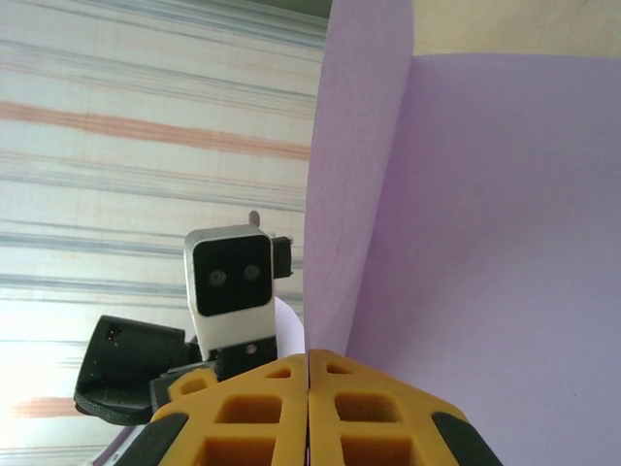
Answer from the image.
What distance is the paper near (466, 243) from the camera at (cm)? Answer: 20.6 centimeters
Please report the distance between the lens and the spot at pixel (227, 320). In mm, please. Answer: 195 millimeters
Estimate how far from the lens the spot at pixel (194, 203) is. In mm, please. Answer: 730 millimeters
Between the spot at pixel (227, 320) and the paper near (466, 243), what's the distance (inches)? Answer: 5.2 inches
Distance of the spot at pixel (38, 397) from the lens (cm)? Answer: 69.4 centimeters
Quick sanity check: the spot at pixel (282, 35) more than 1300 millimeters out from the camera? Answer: no
